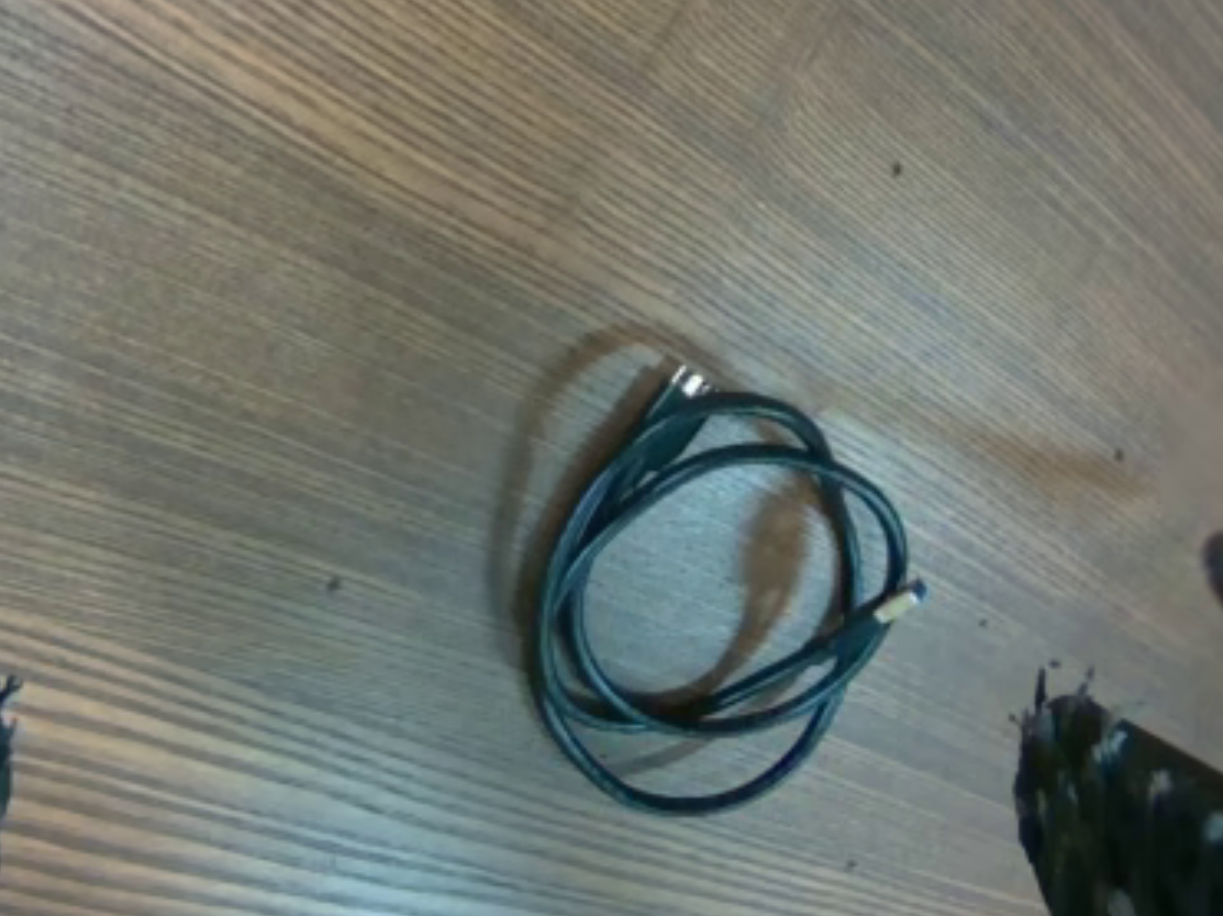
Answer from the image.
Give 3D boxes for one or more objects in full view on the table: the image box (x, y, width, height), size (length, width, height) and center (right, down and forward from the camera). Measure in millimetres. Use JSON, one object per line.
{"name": "coiled black cable", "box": [531, 369, 395, 445], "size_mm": [126, 122, 18], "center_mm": [32, 47, 318]}

